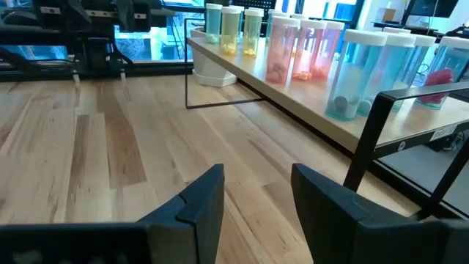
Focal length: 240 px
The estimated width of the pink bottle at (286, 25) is 22 mm.
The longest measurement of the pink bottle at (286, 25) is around 60 mm.
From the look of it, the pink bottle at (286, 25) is 215 mm from the camera.
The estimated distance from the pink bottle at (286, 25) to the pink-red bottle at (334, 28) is 70 mm.
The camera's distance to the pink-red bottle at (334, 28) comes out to 250 mm.
